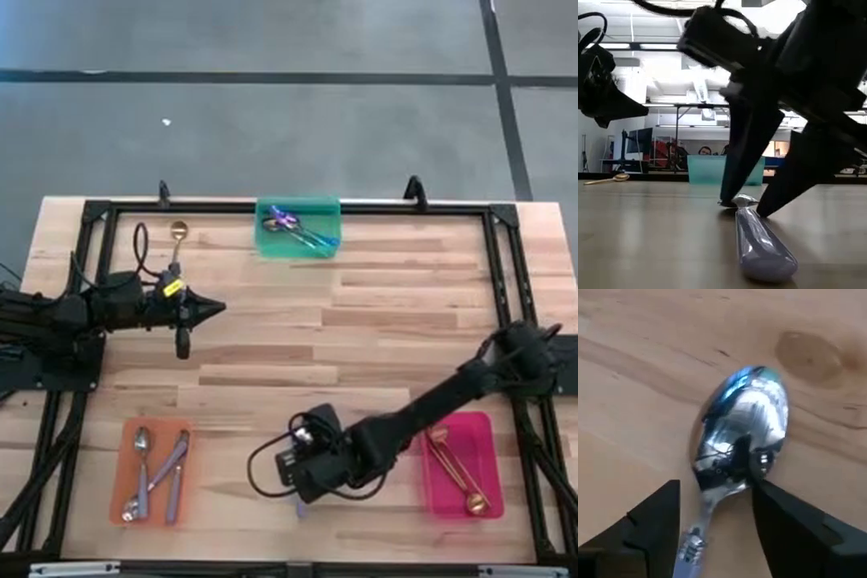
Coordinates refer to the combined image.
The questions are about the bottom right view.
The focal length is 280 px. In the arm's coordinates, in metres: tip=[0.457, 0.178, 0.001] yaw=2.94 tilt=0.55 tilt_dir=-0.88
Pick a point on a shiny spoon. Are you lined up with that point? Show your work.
Shiny spoon: pixel (745, 426)
Where the gripper would land: (720, 490)
Offset right in the picture ≈ 0.011 m
Offset up in the picture ≈ 0.025 m
Picture right, in the arm's axes = (cos(yaw), sin(yaw)) = (cos(2.94), sin(2.94)) = (-0.980, 0.200)
Picture up, in the arm's axes = (-sin(yaw), cos(yaw)) = (-0.200, -0.980)
Move = offset right × picture right + offset up × picture up = 0.011 × (-0.980, 0.200) + 0.025 × (-0.200, -0.980) = (-0.016, -0.022) m
Target = tip + move = (0.457, 0.178) + (-0.016, -0.022) = (0.441, 0.156) m
Distance to move = √((-0.016)² + (-0.022)²) = 0.027 m
Lined up (within 0.02 m)? 0.027 ≥ 0.02, so no
